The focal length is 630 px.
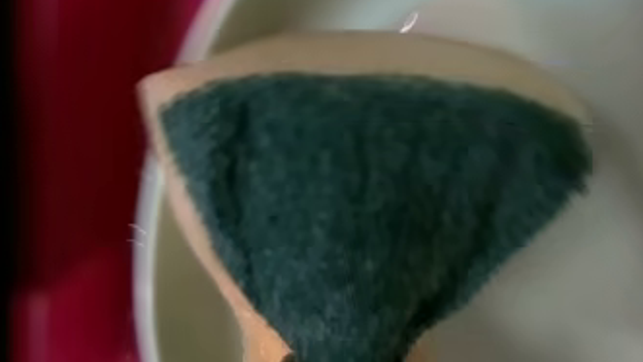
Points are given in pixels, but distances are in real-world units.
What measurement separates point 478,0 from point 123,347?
8.8cm

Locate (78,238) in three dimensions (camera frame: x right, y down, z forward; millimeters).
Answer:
(-41, 10, 109)

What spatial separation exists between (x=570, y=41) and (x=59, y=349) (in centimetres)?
10.1

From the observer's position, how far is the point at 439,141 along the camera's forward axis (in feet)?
0.287

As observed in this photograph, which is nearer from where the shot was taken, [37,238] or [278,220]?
[278,220]

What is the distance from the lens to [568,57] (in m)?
0.094

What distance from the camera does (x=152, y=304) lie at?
0.345 ft

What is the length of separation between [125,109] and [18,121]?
0.017 m

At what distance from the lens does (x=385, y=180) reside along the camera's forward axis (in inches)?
3.29

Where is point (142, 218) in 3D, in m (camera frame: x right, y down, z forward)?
(-0.030, 0.006, 0.107)

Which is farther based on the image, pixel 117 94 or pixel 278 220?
pixel 117 94

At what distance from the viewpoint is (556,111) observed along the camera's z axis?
0.094 metres

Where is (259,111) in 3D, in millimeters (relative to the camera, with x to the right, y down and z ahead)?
(-8, -9, 84)

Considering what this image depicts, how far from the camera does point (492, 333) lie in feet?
0.355

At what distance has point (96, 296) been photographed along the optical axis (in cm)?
11.4

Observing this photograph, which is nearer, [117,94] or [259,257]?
[259,257]

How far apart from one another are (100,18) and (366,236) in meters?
0.055

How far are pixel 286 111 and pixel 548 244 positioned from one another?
0.051m

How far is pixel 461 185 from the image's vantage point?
0.290 ft

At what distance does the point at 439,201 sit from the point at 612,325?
4.6 centimetres

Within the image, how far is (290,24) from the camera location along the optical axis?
9.0 centimetres
